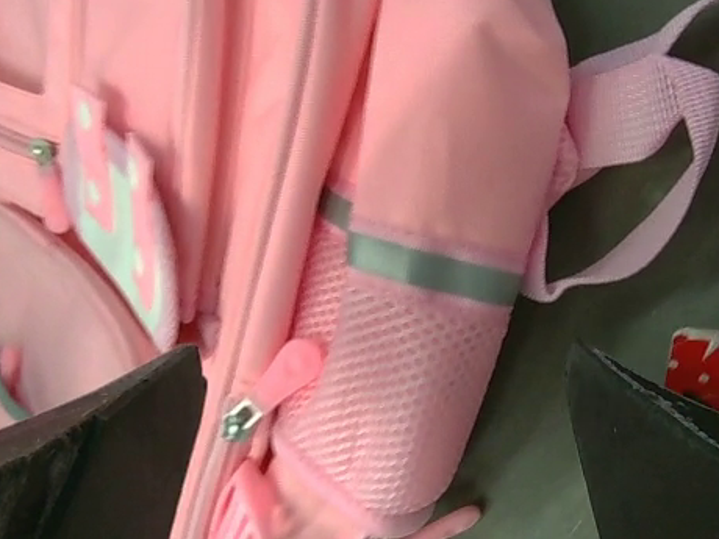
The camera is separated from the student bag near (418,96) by 15.1 cm.
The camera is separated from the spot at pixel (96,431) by 9.6 cm.
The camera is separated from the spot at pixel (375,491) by 17.2 cm.
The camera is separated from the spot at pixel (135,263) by 22.2 cm.
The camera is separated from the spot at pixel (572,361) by 14.2 cm.
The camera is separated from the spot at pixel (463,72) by 14.6 cm.
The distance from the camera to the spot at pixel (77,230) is 28.1 cm.
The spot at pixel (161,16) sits 20.0 cm from the camera.
